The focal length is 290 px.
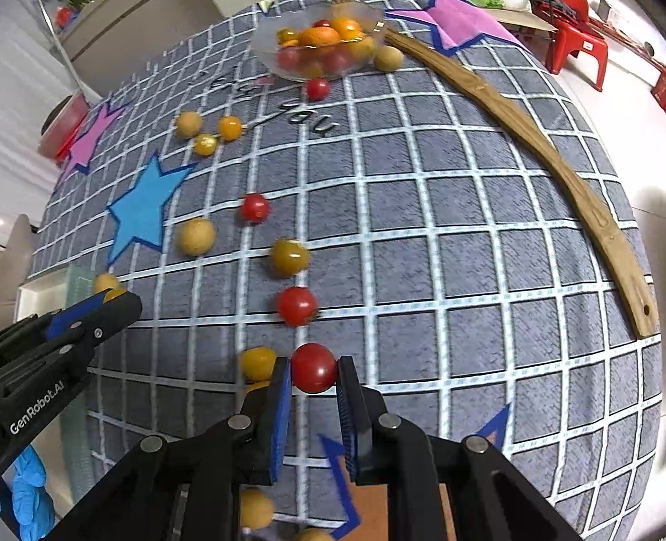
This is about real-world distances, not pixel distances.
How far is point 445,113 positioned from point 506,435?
22.0cm

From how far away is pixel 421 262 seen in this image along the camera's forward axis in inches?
6.27

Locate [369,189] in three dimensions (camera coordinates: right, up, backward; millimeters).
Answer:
(24, 52, -180)

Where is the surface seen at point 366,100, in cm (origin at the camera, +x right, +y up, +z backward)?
(2.9, 13.9, -20.8)

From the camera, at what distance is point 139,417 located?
0.166 m

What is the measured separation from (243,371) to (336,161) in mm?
148

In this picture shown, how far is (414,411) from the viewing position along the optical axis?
136mm

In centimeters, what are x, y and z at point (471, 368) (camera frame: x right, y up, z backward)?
(7.4, -5.0, -13.6)

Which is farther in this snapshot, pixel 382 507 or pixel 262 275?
pixel 262 275

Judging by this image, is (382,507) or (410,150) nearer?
(382,507)

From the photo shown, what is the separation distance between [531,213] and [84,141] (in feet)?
2.126

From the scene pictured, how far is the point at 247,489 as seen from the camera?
0.128 meters

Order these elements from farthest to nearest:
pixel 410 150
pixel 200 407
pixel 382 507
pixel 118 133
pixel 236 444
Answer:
pixel 118 133 → pixel 410 150 → pixel 200 407 → pixel 382 507 → pixel 236 444

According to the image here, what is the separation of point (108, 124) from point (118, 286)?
0.354m

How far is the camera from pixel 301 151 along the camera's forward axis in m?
0.202

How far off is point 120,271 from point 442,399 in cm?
27.1

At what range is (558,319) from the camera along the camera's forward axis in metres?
0.131

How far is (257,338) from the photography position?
0.166 meters

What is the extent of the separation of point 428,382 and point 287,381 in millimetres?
81

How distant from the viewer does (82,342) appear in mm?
93

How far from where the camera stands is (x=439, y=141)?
0.181 m

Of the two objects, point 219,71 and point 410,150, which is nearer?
point 410,150

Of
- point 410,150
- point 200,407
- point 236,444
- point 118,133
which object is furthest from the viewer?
point 118,133
